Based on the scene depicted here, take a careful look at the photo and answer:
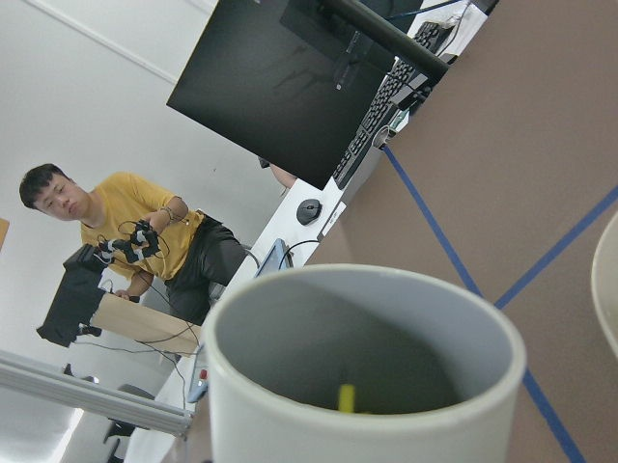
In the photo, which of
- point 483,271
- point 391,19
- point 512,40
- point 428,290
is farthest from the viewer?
point 391,19

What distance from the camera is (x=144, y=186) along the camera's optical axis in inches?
82.65

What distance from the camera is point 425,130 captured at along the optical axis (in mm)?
667

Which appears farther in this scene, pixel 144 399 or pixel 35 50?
pixel 35 50

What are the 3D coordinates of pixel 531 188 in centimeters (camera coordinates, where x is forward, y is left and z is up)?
(43.5, -21.6, 4.0)

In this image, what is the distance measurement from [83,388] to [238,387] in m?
1.022

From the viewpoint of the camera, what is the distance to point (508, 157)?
48.3 centimetres

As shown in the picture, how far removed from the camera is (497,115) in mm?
530

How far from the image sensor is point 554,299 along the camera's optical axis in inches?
14.27

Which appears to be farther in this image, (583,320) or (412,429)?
(583,320)

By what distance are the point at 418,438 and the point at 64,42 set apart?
2.790 meters

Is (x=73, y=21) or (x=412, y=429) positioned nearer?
(x=412, y=429)

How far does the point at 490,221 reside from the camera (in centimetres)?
46.5

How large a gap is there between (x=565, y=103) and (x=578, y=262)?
0.179 metres

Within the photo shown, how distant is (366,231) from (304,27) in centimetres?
36.6

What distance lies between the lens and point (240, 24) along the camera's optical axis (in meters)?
0.727

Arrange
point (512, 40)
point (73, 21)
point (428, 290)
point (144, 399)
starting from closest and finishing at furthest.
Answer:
1. point (428, 290)
2. point (512, 40)
3. point (144, 399)
4. point (73, 21)

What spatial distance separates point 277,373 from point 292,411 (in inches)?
2.46

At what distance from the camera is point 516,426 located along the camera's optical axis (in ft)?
1.124

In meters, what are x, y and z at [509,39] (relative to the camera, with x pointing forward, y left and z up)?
(0.577, -0.258, 0.248)

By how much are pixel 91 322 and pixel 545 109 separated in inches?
66.02

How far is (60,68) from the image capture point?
2.395 m

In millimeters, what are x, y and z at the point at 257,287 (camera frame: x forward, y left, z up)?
(148, 18, -19)
